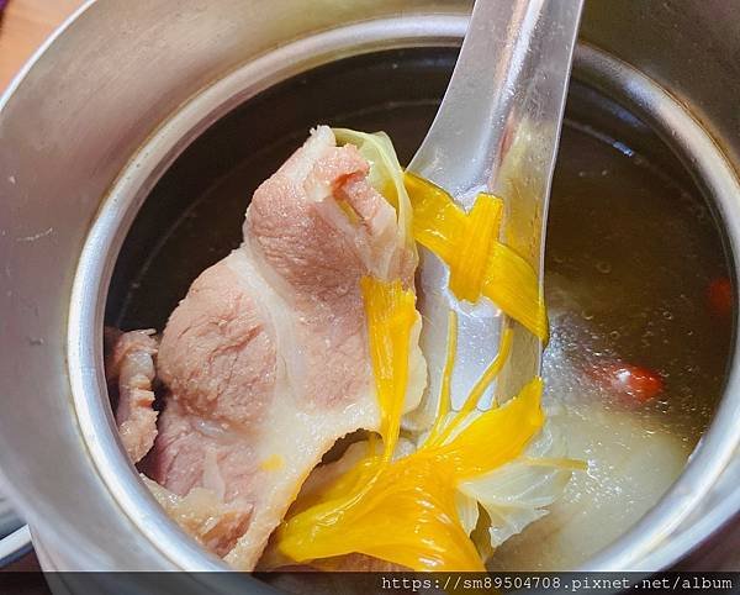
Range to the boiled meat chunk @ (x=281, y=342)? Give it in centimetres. Its depth is about 26.1 cm.
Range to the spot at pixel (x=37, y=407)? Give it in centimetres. Its depth is about 24.4 cm.
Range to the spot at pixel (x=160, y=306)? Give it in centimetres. Its depth is about 28.5 cm.
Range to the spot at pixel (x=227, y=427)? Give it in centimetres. Its depth is about 25.7 cm.
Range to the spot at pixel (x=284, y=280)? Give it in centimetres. Its depth is about 26.4 cm.
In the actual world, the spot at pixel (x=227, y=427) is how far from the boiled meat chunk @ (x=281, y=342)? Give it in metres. Close to 0.020 m.
